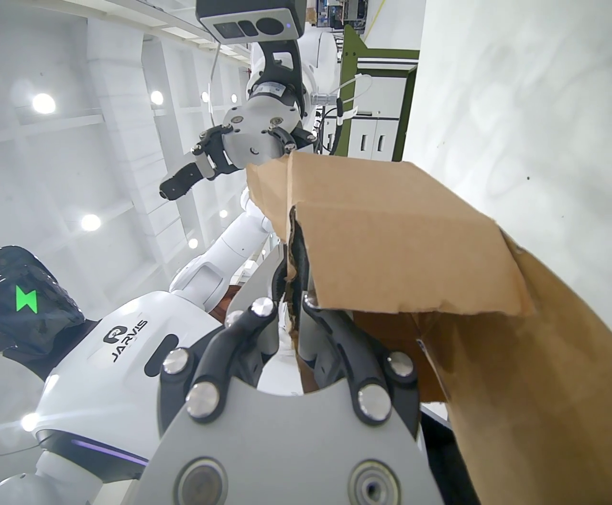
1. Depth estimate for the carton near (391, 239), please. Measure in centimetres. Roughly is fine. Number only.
7
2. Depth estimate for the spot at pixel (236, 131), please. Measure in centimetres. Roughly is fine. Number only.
19
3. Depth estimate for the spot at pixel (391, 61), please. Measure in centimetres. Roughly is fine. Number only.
69
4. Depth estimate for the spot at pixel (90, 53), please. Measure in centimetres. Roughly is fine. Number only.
290
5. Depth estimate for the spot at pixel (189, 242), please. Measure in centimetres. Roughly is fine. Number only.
500
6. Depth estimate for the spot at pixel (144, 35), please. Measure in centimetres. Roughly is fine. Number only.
350
